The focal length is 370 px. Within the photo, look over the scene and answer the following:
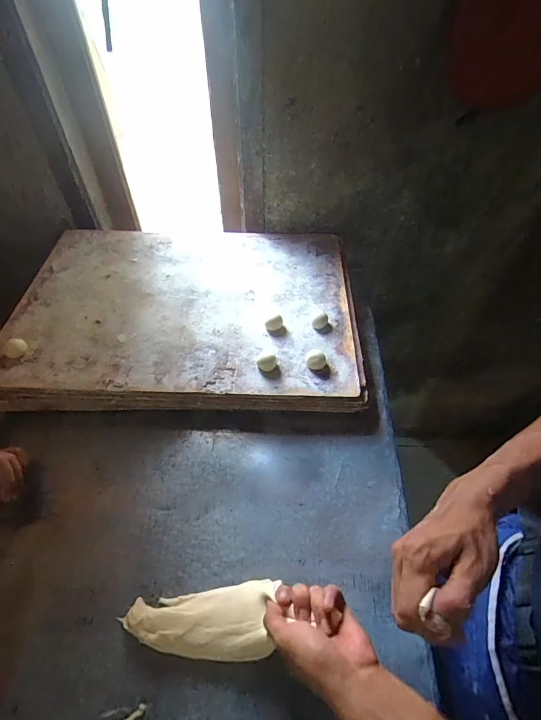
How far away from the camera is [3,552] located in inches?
18.43

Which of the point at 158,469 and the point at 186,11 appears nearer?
the point at 158,469

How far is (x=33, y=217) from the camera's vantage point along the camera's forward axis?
2.900 feet

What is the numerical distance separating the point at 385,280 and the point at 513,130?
38.1 centimetres

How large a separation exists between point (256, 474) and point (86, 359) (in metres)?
0.334

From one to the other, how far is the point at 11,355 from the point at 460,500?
26.23 inches

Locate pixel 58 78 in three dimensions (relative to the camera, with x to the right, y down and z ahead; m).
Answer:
(-0.402, -0.534, 0.698)

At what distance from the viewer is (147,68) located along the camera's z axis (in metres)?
0.913

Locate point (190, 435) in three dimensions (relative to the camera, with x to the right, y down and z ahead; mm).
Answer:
(-124, 117, 566)

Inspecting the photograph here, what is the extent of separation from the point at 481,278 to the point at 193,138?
2.754 feet

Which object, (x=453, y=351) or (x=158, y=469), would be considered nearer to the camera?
(x=158, y=469)

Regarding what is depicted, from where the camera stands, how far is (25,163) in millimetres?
791

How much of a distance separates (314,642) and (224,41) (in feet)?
3.121

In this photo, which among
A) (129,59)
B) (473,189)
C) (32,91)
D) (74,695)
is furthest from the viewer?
(129,59)

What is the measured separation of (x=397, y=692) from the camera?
30.7cm

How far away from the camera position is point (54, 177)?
0.814m

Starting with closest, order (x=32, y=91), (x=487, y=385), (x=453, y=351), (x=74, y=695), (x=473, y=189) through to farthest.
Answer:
(x=74, y=695) < (x=32, y=91) < (x=473, y=189) < (x=453, y=351) < (x=487, y=385)

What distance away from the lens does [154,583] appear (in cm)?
44.7

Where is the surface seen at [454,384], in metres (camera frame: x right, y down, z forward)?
(0.669, 0.091, 1.342)

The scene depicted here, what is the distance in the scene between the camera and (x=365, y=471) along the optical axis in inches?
20.91

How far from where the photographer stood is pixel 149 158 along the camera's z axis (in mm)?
1086

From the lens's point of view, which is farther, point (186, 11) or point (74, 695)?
point (186, 11)

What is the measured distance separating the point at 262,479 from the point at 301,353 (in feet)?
0.691
